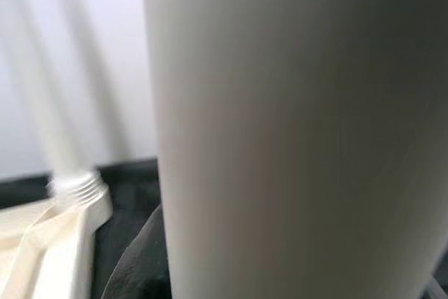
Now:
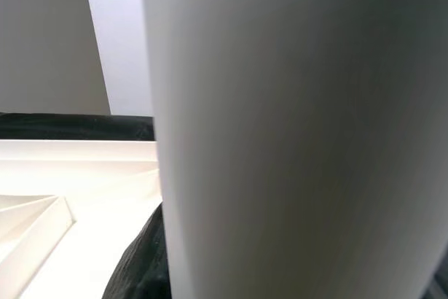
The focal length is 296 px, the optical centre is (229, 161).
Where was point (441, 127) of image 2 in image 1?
out of view
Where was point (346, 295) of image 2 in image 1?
out of view
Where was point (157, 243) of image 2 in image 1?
on the gripper
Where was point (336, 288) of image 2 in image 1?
out of view
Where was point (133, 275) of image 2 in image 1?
on the gripper
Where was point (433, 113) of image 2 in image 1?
out of view
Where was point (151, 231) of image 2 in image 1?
on the gripper
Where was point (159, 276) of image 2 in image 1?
on the gripper
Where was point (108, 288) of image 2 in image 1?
on the gripper
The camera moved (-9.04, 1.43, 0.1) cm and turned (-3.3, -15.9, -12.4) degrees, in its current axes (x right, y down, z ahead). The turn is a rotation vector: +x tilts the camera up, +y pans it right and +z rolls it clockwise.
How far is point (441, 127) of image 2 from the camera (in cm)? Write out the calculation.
Same point in image 1: out of view, so can't triangulate
Depth by eye ≈ 5.3 cm
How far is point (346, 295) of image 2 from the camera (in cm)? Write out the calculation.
Same point in image 1: out of view, so can't triangulate
Depth by eye ≈ 6.5 cm
